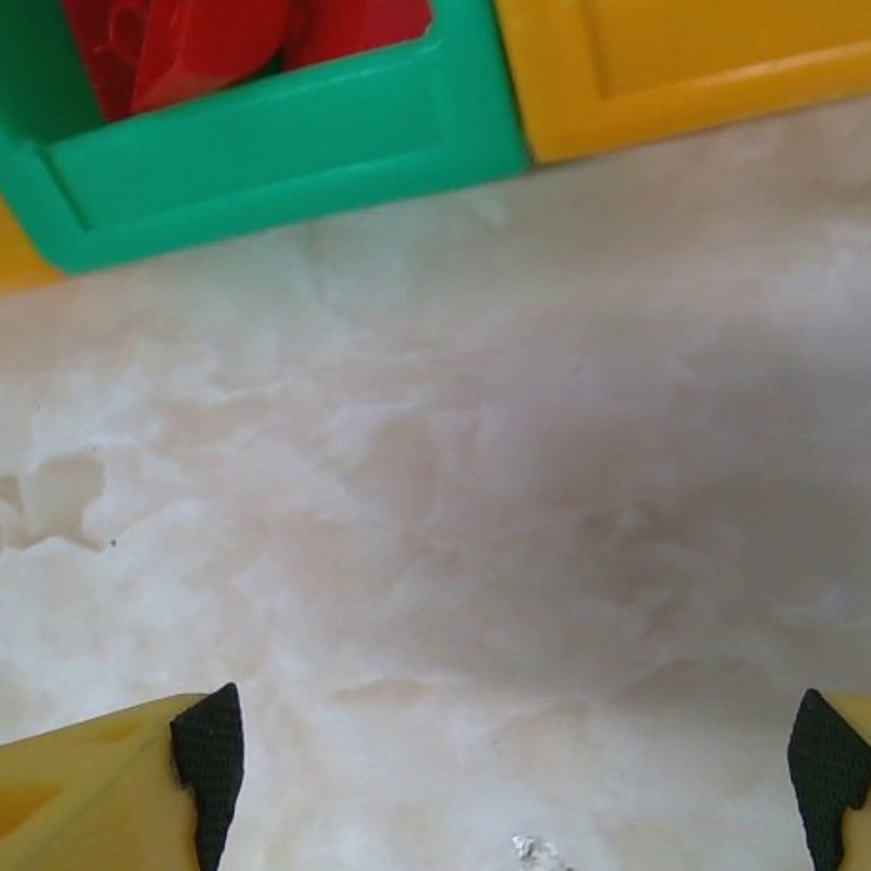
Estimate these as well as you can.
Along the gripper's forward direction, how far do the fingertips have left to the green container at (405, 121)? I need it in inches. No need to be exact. Approximately 4 inches
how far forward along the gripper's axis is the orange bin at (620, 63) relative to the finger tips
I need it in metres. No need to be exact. Approximately 0.08 metres
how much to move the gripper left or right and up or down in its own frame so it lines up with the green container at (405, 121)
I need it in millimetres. 21 millimetres to the left / 66 millimetres up
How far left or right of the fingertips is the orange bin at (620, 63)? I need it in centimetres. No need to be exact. 2 centimetres to the right
